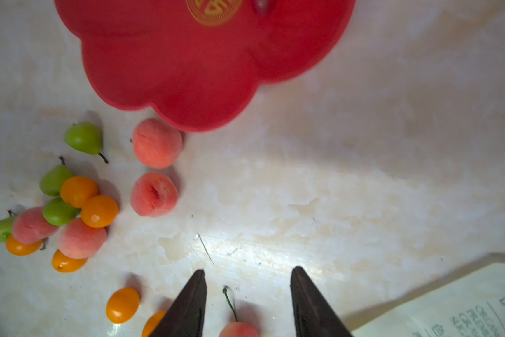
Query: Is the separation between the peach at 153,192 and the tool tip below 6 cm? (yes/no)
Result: no
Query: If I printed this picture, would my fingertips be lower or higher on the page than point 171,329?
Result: higher
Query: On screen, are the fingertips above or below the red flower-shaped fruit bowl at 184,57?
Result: below
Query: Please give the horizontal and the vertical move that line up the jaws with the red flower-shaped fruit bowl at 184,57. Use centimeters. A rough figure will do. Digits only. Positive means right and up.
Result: (-6, 9)
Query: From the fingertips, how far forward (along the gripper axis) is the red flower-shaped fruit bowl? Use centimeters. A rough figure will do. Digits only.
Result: 16
